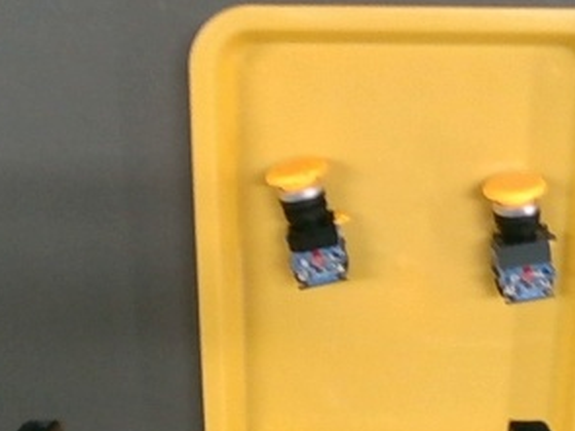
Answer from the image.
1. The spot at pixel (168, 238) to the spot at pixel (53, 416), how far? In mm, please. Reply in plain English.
My estimate is 165 millimetres.
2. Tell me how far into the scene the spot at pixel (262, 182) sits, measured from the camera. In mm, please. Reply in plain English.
The depth is 499 millimetres.
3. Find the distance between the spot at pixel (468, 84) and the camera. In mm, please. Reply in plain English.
That's 474 millimetres.
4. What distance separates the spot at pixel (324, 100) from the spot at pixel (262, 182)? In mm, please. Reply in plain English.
Close to 68 millimetres.
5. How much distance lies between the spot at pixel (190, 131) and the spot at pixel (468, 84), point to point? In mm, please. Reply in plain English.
About 182 millimetres apart.
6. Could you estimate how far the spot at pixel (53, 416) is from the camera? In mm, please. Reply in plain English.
Close to 563 millimetres.
